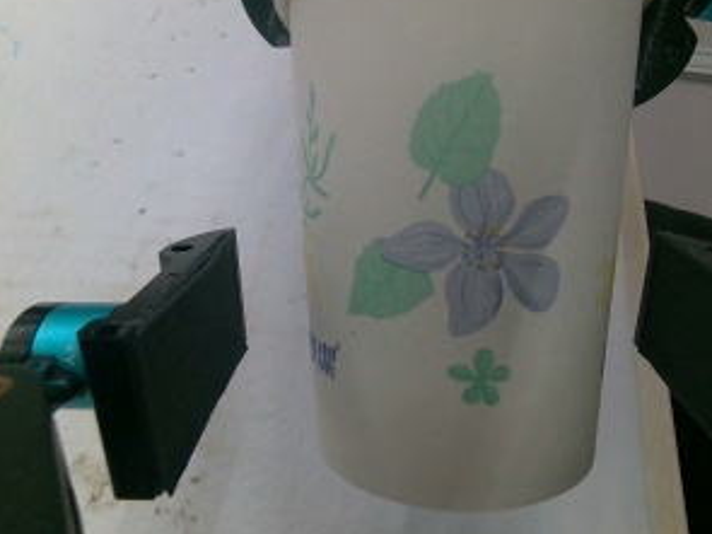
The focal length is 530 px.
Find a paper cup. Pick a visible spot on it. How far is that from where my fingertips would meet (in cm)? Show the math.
Where the fingertips would meet: at (438, 287), depth ≈ 11.4 cm
Paper cup: at (467, 59), depth ≈ 6.6 cm
Forward = object depth - fingertip depth = 6.6 - 11.4 = -4.8 cm
Right of the fingertips ≈ 0.0 cm
Down from the fingertips ≈ -3.2 cm
Total distance = √(forward² + right² + down²) = √((-4.8)² + 0.0² + (-3.2)²) = 5.8 cm
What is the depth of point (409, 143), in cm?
7.0
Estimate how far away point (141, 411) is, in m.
0.069
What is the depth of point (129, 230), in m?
0.218
